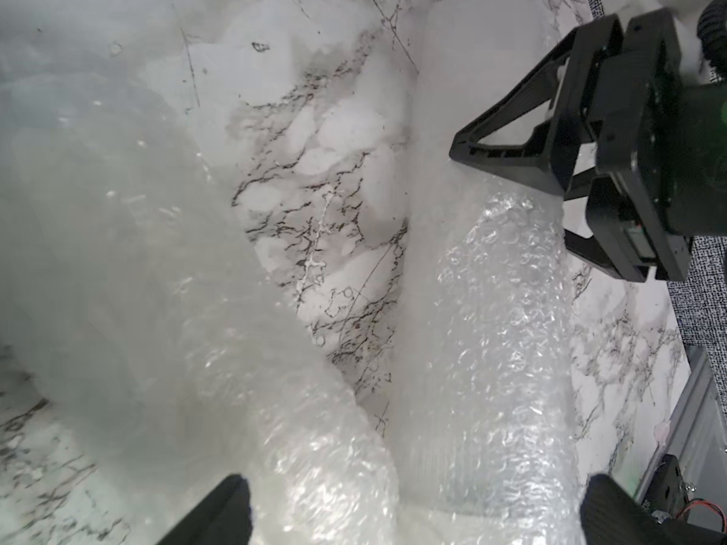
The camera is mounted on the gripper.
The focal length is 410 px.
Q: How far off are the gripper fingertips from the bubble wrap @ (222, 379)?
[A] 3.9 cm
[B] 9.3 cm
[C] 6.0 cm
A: C
